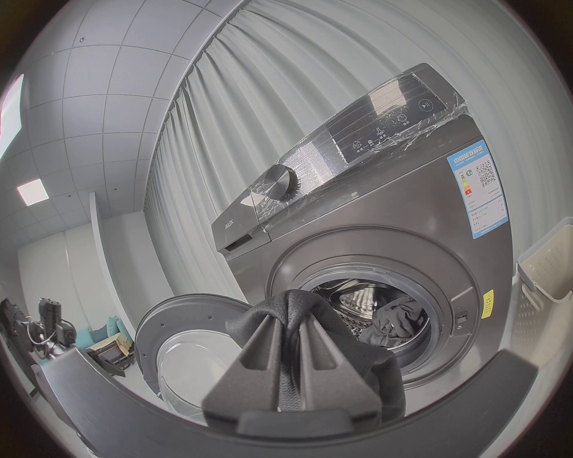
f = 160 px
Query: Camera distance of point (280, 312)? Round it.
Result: 8 cm
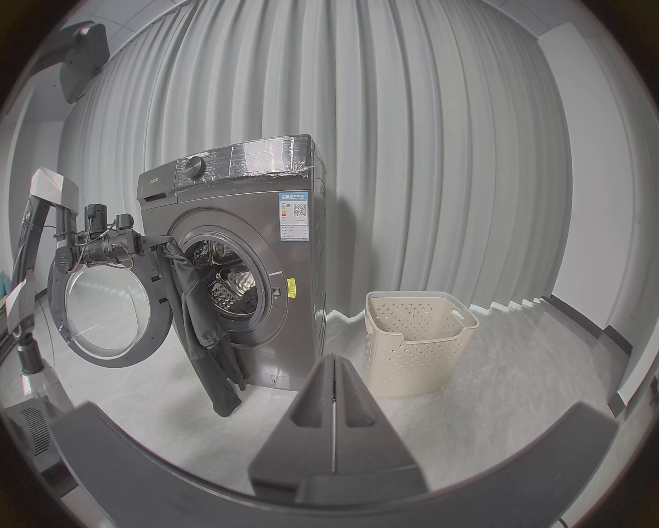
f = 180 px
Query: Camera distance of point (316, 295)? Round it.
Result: 50 cm
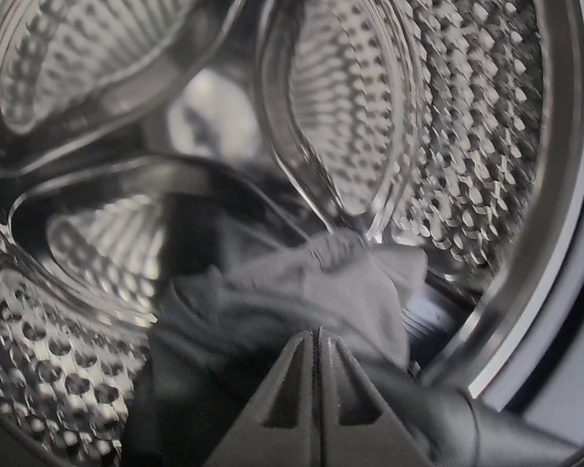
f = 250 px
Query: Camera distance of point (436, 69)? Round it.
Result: 21 cm
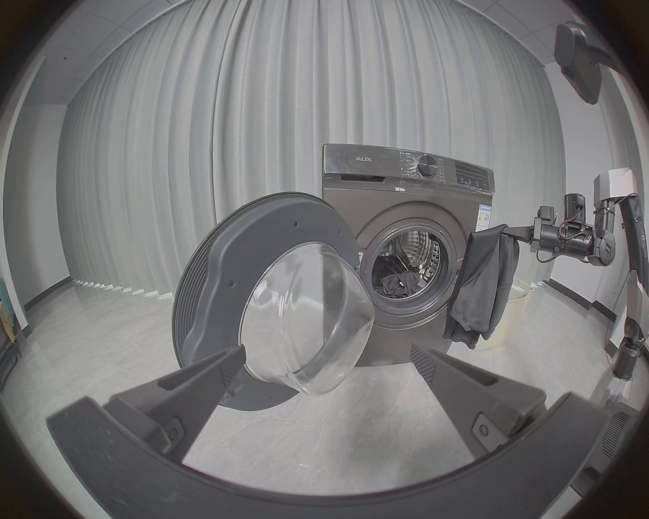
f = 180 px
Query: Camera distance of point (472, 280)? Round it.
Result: 35 cm
